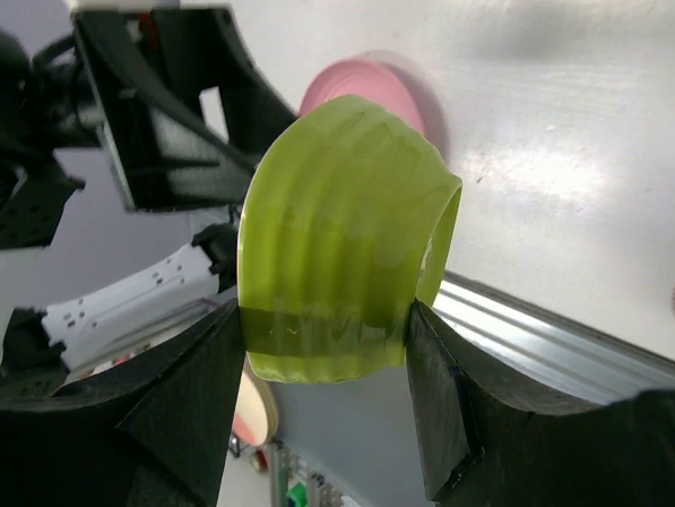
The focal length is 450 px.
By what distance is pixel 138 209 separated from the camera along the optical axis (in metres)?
0.24

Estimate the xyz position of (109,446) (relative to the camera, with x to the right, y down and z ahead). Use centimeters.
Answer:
(-3.2, 2.7, 6.2)

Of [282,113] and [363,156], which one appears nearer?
[363,156]

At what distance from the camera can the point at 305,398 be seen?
0.81 meters

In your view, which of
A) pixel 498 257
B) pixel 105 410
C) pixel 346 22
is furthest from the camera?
pixel 346 22

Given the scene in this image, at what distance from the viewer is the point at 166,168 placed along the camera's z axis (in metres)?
0.23

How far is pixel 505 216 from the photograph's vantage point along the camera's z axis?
17.54 inches

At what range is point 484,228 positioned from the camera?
0.47 metres

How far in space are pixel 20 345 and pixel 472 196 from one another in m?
0.50

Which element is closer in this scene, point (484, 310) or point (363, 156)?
point (363, 156)

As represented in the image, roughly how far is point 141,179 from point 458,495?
225 millimetres

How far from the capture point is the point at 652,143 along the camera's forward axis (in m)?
0.34

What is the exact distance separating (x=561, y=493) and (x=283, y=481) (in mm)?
1059

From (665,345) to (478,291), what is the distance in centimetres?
17.5

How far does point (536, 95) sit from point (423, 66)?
0.12 meters

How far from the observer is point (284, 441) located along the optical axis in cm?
92.2

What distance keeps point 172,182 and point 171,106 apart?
4.3 cm

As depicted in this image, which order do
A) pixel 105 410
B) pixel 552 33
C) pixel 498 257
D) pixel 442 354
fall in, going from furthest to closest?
pixel 498 257 → pixel 552 33 → pixel 442 354 → pixel 105 410

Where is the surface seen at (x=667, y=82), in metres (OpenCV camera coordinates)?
(0.247, -0.128, 0.326)

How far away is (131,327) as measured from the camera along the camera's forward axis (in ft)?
1.75

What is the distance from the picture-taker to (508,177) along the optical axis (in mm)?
431

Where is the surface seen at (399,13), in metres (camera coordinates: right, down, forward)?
(0.065, -0.250, 0.459)

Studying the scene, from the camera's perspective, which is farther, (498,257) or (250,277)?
(498,257)
